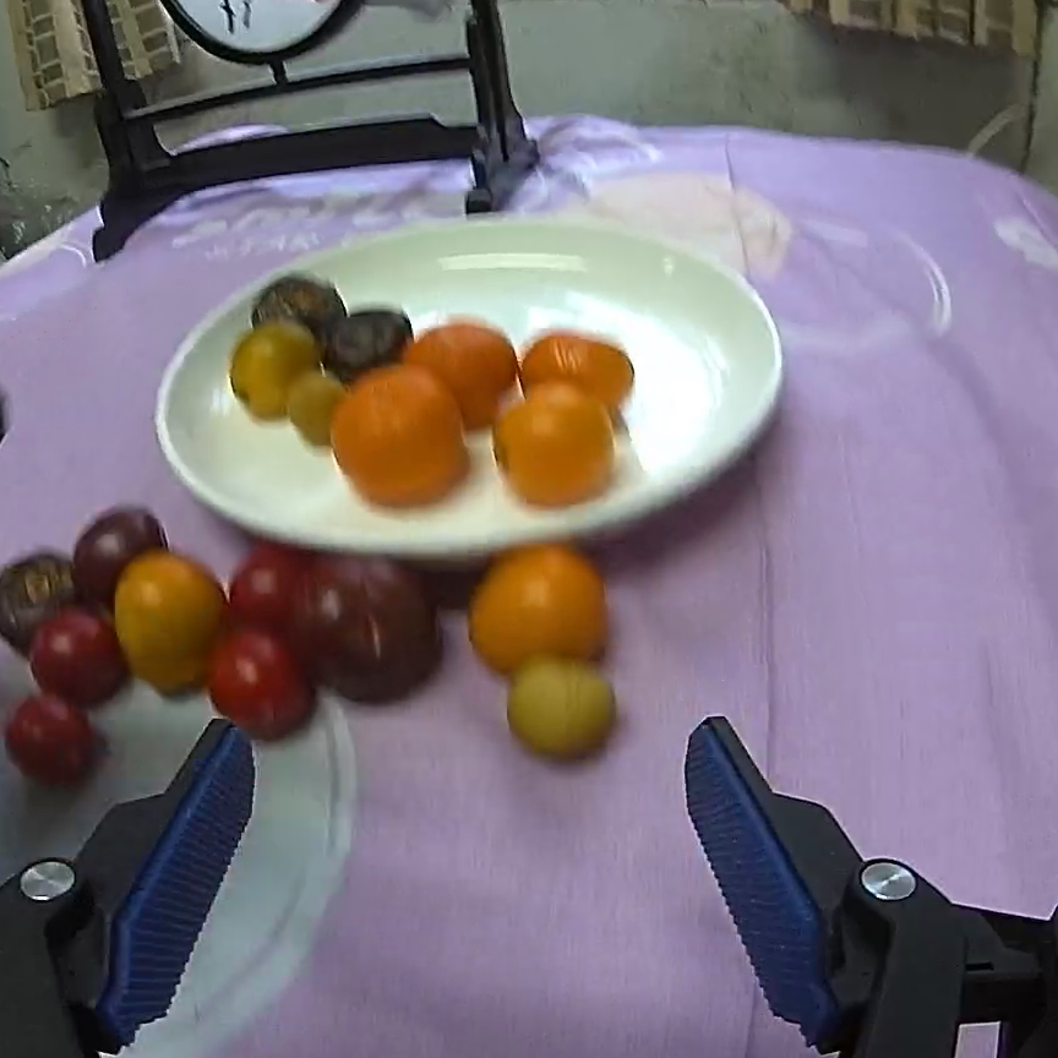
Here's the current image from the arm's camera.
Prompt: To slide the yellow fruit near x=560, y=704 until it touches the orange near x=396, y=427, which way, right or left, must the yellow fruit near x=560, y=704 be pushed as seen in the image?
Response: left

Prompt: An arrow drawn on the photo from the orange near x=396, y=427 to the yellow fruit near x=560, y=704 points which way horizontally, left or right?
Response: right

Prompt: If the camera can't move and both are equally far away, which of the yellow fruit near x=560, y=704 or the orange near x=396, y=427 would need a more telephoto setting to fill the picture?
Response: the yellow fruit

